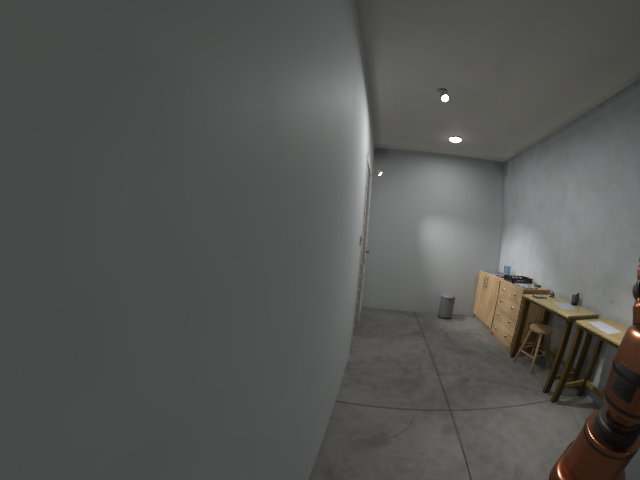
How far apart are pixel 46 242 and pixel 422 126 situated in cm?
350.1

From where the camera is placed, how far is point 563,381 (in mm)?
1166

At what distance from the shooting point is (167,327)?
0.589 ft

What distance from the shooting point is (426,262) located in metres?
3.920

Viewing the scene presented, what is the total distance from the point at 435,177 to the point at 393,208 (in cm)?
89.9

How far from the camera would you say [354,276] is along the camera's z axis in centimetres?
197.8

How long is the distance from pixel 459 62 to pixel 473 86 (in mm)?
400

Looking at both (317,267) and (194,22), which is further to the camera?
(317,267)

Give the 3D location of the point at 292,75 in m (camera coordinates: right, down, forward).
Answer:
(-0.049, -0.291, 0.386)

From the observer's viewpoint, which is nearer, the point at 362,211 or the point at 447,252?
the point at 362,211

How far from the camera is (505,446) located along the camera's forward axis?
0.939 metres

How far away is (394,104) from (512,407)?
3127 mm

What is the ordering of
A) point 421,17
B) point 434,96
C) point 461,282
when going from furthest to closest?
point 461,282 > point 434,96 > point 421,17

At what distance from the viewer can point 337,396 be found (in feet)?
5.645

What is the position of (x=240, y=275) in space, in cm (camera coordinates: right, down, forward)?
(-9.7, 4.4, 30.1)

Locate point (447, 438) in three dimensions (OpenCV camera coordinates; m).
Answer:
(0.831, 1.294, 1.160)

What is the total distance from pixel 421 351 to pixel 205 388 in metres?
2.830

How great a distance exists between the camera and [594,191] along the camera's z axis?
4.538 ft

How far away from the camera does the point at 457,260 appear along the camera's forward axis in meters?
3.794

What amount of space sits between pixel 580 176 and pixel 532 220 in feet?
3.719

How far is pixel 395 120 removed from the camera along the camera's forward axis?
2.859 metres

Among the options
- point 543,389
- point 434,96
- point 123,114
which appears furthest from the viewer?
point 434,96

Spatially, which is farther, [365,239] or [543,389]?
[365,239]
